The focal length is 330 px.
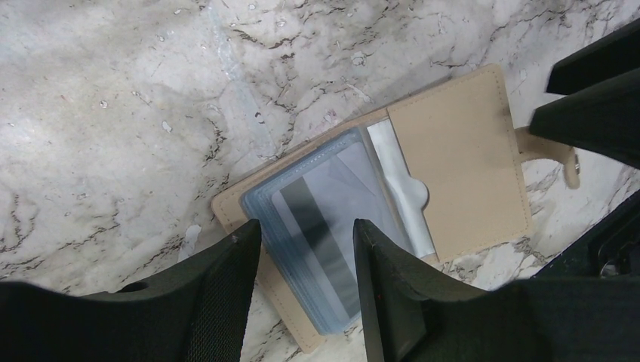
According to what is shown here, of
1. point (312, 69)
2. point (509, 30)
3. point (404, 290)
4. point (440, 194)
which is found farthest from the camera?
point (509, 30)

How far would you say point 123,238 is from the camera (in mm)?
140

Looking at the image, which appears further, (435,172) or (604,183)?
(604,183)

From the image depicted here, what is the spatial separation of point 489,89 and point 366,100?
61mm

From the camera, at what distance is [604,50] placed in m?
0.144

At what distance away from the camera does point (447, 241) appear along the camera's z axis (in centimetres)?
19.3

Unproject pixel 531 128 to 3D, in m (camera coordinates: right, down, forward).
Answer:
(0.093, -0.025, 0.145)

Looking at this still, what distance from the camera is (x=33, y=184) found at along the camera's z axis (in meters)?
0.124

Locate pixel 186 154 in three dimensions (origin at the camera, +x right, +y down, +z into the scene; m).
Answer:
(-0.060, -0.014, 0.144)

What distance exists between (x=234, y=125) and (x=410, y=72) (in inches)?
4.05

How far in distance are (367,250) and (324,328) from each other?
3.71 inches

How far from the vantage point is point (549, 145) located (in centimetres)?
16.4

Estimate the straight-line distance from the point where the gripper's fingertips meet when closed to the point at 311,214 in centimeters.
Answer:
1.1

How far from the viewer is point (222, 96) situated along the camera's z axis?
14.6cm

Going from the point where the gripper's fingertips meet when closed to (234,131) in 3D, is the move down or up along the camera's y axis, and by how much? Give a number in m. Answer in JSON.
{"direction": "up", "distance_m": 0.043}

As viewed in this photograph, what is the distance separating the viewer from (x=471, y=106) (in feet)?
0.540

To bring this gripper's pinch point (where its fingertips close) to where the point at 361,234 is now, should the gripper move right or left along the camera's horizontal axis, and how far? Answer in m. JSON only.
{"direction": "right", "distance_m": 0.021}

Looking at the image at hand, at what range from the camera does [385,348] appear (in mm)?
78

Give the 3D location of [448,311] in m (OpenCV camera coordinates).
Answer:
(0.017, 0.017, 0.044)

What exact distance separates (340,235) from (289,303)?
0.151 ft

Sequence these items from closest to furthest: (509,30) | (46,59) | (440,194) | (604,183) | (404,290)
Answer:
(404,290) < (46,59) < (440,194) < (509,30) < (604,183)

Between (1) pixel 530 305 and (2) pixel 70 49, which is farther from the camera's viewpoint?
(2) pixel 70 49

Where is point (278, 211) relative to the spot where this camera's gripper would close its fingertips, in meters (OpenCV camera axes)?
(-0.013, -0.006, 0.004)

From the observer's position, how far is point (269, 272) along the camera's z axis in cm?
16.4

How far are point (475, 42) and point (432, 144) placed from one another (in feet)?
0.267

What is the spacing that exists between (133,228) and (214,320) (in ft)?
0.275

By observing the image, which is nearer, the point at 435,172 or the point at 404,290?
the point at 404,290
